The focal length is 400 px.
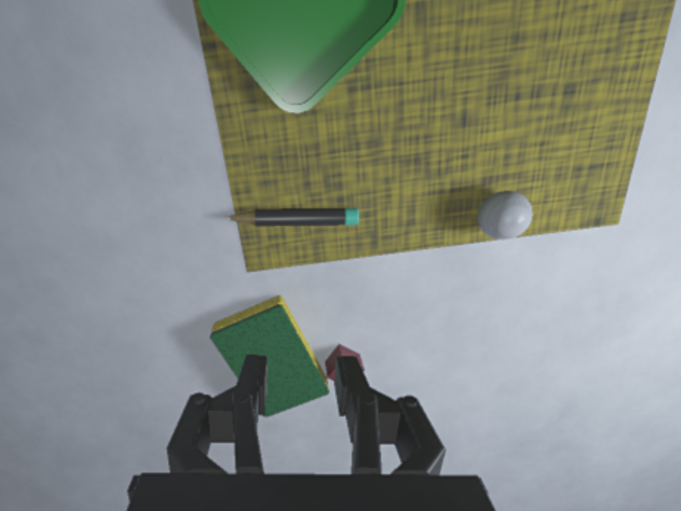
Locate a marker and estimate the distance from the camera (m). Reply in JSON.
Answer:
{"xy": [297, 217], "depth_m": 0.332}

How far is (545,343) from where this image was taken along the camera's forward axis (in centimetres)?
43.8

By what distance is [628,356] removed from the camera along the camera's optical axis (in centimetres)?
46.0

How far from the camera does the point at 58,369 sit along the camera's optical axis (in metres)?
0.37

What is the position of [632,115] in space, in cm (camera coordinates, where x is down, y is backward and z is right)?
(-10.7, -35.7, 22.6)

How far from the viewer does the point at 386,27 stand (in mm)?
290

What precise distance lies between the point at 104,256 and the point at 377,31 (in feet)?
0.92

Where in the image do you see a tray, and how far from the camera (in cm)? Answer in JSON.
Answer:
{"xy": [302, 8], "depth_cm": 28.9}

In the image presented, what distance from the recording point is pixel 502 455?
49.9 centimetres

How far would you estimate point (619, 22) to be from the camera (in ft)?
1.08

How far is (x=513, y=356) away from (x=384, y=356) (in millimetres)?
136

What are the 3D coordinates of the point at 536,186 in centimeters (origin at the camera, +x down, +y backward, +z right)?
(-5.6, -36.8, 16.2)

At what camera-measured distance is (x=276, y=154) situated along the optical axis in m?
0.33

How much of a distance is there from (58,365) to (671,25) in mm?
590

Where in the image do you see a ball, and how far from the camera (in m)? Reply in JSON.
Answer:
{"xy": [504, 214], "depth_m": 0.333}

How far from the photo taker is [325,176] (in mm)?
337

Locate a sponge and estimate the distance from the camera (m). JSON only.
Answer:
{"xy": [282, 349], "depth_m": 0.368}
